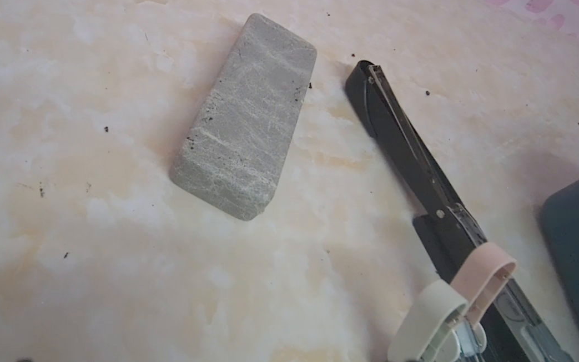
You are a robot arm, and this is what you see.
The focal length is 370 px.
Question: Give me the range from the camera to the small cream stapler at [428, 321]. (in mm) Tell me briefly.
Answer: Approximately 216 millimeters.

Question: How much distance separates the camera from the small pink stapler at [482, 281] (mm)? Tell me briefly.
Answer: Maybe 248 millimeters.

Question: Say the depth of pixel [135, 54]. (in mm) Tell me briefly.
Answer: Estimated at 275 millimeters.

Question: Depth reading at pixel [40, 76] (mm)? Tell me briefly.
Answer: The camera is 227 millimeters from pixel [40, 76].

